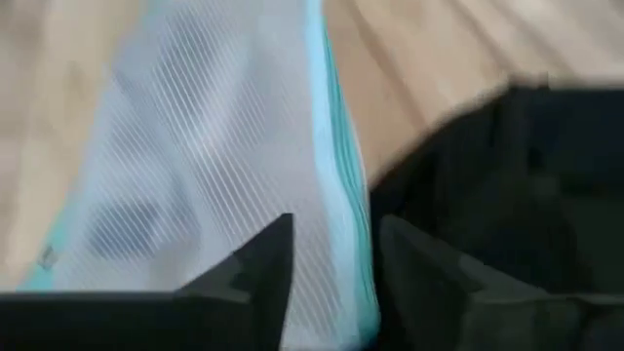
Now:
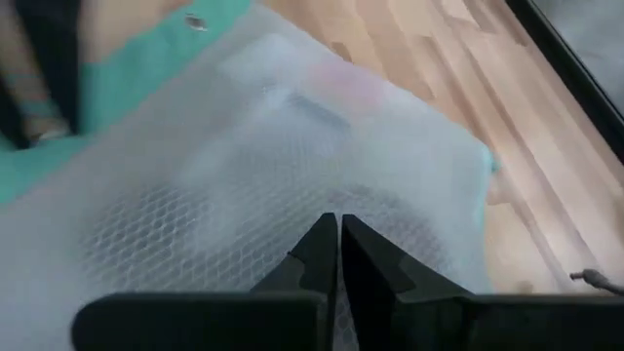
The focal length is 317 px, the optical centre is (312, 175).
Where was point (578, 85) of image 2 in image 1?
out of view
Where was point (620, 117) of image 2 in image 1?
out of view
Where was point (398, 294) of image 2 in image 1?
on the gripper
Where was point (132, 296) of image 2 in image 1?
on the gripper
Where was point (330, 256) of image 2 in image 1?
on the gripper
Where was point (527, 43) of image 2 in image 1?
out of view
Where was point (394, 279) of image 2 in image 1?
on the gripper
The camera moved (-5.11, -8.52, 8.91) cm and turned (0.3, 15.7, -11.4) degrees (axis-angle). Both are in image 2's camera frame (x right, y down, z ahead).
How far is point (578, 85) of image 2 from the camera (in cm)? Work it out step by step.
Match in image 1: out of view, so can't triangulate
Depth by eye: about 38.4 cm
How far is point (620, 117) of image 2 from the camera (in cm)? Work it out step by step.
Match in image 1: out of view, so can't triangulate
Depth by eye: about 35.5 cm
